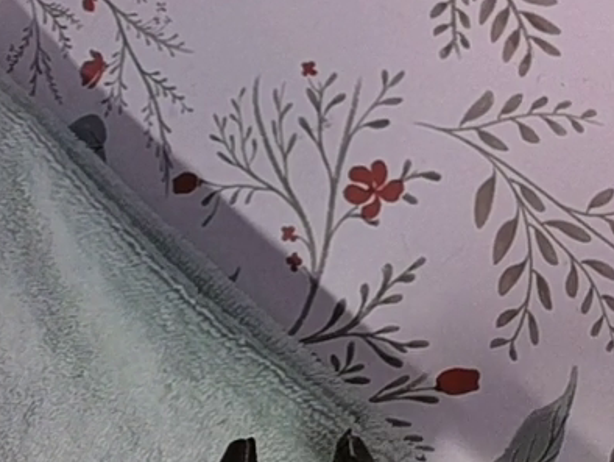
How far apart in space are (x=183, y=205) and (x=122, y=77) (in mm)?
45

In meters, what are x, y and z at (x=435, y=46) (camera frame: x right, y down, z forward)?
(0.029, -0.041, 0.112)

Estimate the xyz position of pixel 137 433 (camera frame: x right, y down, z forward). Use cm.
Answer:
(-5.0, 6.1, 14.7)

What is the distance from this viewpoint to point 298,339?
0.418ft

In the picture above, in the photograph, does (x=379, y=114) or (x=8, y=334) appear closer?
(x=379, y=114)

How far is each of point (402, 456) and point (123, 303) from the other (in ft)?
0.28

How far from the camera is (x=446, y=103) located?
112mm

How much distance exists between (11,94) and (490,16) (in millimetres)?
154

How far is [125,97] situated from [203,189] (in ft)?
0.13

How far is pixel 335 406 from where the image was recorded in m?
0.12

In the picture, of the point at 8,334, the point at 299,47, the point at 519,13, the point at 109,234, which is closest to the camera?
the point at 519,13

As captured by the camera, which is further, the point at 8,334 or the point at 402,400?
the point at 8,334

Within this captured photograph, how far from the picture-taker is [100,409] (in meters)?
0.15

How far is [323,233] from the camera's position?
124 mm

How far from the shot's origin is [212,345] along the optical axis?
13.5 centimetres

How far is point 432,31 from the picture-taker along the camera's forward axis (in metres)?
0.11

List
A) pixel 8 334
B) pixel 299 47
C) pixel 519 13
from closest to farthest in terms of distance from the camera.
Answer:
pixel 519 13 < pixel 299 47 < pixel 8 334

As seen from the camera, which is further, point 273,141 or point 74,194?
point 74,194

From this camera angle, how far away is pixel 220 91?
0.13 m

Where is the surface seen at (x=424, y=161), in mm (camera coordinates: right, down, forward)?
(26, -15, 114)

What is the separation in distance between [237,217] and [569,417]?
0.09m

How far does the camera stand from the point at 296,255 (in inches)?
4.99
